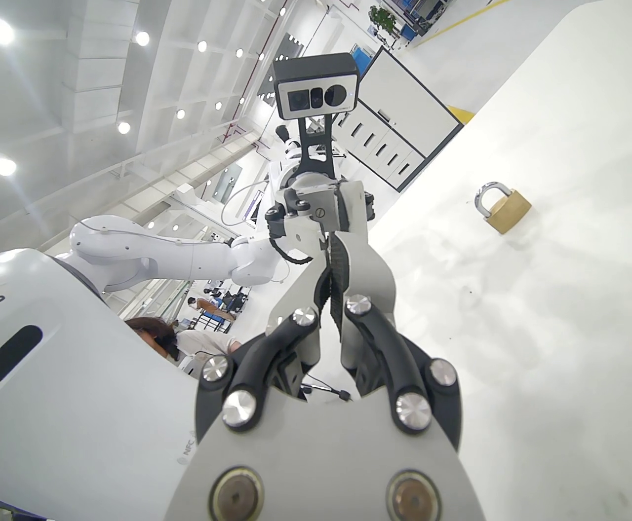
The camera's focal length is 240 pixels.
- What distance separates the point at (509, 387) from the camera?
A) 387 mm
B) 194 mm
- B
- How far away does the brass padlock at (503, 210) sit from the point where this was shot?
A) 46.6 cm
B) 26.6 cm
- B
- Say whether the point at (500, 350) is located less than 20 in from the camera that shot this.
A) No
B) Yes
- B
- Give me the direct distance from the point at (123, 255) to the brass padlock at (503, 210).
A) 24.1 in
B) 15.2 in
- A
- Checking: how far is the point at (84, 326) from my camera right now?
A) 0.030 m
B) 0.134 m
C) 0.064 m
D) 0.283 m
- D
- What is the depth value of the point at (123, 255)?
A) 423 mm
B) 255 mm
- A
